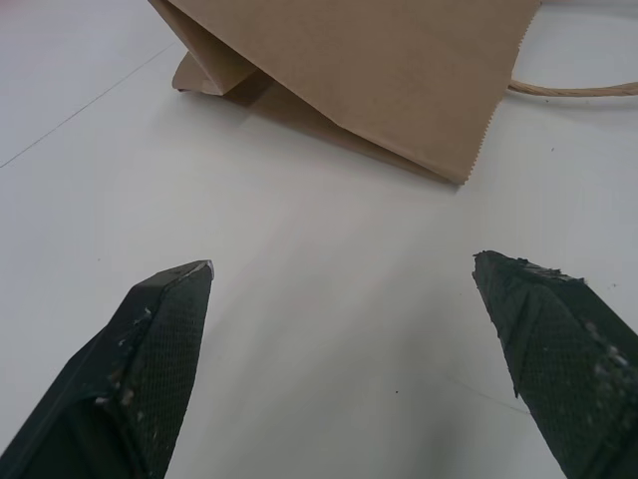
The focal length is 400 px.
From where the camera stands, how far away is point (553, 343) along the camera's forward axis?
0.070m

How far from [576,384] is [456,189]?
4.59 inches

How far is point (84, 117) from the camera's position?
0.796 feet

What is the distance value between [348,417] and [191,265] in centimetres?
7.5

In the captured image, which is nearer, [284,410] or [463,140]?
[284,410]

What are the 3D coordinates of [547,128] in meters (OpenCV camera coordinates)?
(0.106, -0.053, 0.181)

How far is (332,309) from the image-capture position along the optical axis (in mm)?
151

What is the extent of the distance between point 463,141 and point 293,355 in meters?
0.117

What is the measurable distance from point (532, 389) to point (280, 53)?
0.147 m

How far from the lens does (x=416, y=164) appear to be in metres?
0.179

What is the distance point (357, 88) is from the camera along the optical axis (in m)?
0.171

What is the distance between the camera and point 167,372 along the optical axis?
7.2 centimetres

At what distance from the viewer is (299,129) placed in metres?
0.200

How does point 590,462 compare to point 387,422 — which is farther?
point 387,422

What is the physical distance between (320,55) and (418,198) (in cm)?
7.4

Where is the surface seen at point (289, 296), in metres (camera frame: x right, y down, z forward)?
(-0.012, 0.022, 0.157)

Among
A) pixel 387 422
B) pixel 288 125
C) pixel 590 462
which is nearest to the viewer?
pixel 590 462

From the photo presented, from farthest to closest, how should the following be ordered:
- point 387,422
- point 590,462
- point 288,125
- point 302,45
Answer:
point 288,125, point 302,45, point 387,422, point 590,462

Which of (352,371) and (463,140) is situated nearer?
(352,371)

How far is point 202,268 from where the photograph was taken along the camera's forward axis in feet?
0.321

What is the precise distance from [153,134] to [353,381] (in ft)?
0.580

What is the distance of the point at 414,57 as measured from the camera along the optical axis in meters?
0.179

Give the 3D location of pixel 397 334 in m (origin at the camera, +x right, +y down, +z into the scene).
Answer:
(0.028, 0.033, 0.141)
